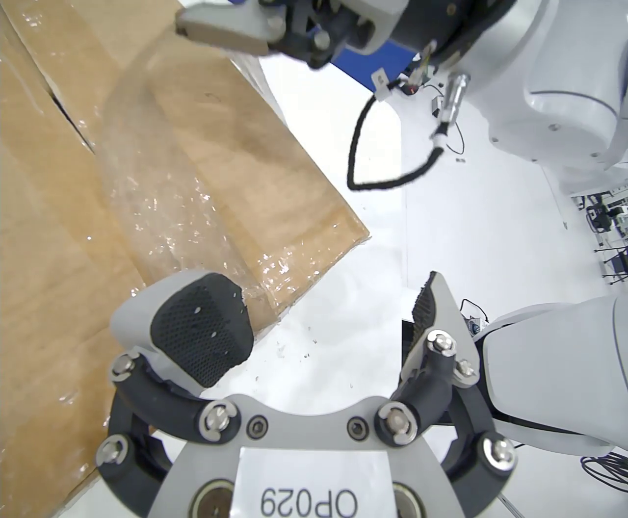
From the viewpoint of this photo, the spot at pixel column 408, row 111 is 207.0 centimetres away.
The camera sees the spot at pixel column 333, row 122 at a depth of 45.7 centimetres.
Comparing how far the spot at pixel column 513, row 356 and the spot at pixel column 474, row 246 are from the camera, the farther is the spot at pixel column 474, row 246.
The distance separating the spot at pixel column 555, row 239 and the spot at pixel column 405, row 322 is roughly 326.7 centimetres.
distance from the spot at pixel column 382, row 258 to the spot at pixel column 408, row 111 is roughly 230.8 centimetres
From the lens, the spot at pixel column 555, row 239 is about 261.9 centimetres away.
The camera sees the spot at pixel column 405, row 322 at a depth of 79.5 centimetres.
